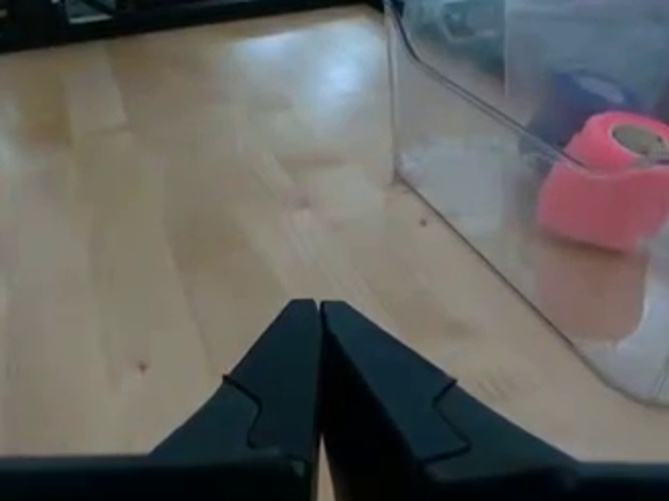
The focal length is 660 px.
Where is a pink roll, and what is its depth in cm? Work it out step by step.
Position in the image: (609, 196)
Opposite edges: (586, 243), (648, 118)
Size in the image = √((648 - 586)² + (243 - 118)²) = 140 px
True size ≈ 6.7 cm
Distance = focal length × true size / size in the image = 660 × 6.7 / 140 = 31.6 cm
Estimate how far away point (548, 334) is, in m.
0.29
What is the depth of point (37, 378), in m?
0.28
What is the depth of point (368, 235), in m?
0.36
